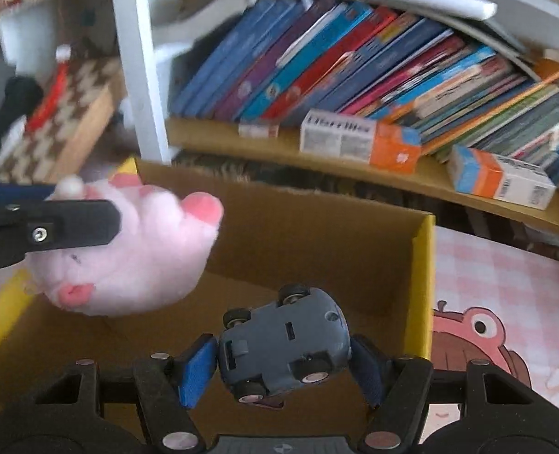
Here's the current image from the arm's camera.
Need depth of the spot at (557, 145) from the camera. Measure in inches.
It's about 13.5in away.

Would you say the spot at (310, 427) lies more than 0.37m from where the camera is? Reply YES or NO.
NO

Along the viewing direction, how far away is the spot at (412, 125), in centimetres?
The spot at (412, 125) sits about 41.2cm away.

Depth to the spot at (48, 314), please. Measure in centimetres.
19.1cm.

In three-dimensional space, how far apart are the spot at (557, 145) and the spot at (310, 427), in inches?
It's about 18.0in.

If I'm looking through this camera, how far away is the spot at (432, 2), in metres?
0.238m or so.

